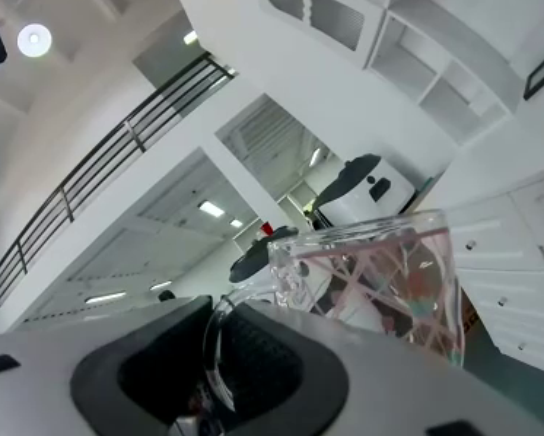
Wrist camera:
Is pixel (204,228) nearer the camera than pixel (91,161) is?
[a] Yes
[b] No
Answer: [b] No
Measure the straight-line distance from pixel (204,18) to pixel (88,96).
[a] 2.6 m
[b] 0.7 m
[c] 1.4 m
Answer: [a] 2.6 m
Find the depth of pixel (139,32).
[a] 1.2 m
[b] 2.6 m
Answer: [b] 2.6 m
